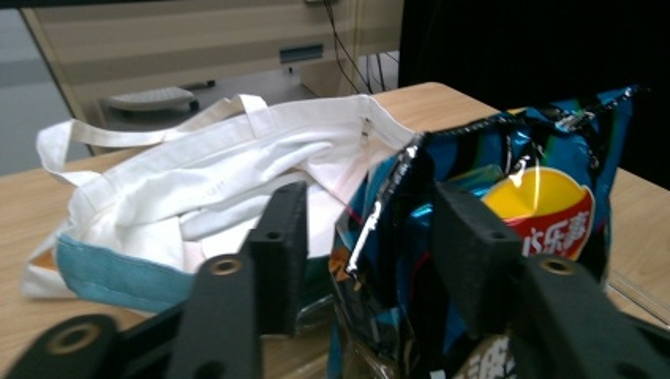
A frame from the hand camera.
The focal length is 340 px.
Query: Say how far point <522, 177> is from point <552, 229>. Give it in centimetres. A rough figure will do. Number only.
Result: 2
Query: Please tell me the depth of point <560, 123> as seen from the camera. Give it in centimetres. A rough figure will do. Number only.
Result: 13
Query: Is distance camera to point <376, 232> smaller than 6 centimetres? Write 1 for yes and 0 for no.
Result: 0
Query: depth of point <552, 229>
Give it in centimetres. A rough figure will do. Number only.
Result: 12
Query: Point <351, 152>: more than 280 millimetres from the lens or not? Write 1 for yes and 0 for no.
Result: 1
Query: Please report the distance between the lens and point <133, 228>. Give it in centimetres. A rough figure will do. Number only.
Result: 31
